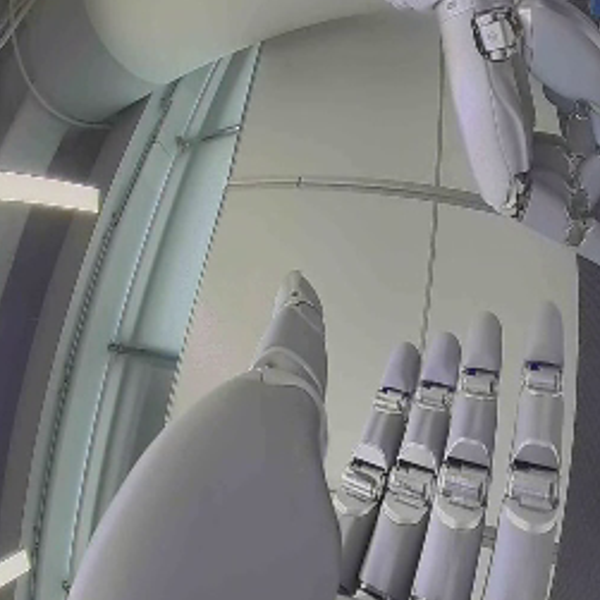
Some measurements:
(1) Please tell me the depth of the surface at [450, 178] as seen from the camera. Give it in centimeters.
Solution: Around 105.8 centimeters.
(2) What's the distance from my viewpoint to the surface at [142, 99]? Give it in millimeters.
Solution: Around 1903 millimeters.
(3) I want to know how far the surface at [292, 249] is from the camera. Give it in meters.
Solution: Around 1.171 meters.
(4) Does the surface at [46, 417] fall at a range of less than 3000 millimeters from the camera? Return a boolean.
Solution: True
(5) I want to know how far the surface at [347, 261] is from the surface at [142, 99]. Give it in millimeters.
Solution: Around 1729 millimeters.
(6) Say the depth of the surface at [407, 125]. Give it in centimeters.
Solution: Around 117.2 centimeters.
